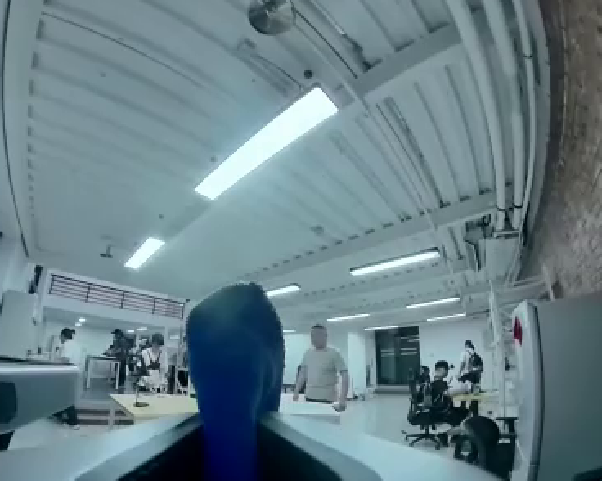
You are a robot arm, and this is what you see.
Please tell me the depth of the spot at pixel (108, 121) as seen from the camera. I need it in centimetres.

141.6

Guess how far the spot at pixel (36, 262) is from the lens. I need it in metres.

2.618

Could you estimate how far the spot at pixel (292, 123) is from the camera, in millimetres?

1359

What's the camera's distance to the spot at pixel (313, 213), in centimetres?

283.5

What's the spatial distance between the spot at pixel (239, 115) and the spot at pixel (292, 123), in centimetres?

51.6

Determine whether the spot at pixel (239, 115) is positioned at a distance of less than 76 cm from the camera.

no

